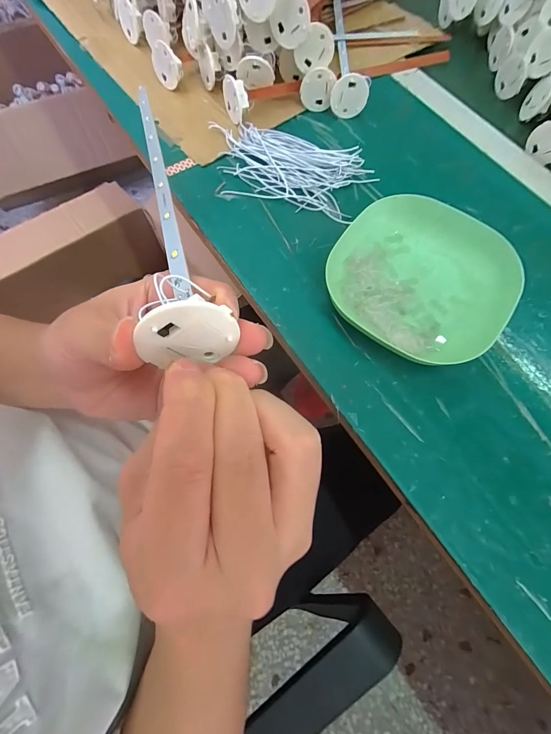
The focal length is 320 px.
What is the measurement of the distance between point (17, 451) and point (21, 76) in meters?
1.865

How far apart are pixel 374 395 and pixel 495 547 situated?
129mm

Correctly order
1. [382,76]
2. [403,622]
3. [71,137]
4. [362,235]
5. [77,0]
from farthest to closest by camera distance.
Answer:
1. [71,137]
2. [403,622]
3. [77,0]
4. [382,76]
5. [362,235]

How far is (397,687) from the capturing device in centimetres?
80.1

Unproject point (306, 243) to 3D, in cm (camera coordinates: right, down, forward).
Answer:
(2.9, -11.6, 29.8)

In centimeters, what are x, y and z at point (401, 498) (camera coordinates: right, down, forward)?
(9.3, 9.7, 23.5)

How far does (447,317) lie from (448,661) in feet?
3.338

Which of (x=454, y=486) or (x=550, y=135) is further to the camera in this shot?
(x=550, y=135)

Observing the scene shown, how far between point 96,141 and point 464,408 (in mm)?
1410

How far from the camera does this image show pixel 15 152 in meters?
1.091

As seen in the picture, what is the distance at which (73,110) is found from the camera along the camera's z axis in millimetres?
1039

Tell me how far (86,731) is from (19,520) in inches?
4.75

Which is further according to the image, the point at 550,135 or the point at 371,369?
the point at 550,135

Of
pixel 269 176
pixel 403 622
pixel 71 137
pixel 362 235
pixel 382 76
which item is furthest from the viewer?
pixel 71 137

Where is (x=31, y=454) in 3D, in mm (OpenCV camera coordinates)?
(-172, 62, 226)

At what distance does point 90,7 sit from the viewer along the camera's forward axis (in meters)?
0.419

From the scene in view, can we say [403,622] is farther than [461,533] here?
Yes

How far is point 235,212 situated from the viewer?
311 mm

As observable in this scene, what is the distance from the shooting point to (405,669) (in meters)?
0.818

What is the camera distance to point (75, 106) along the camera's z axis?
40.54 inches

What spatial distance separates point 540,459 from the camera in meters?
0.238

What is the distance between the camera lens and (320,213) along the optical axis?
1.010ft

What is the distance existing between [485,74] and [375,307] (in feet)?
1.343
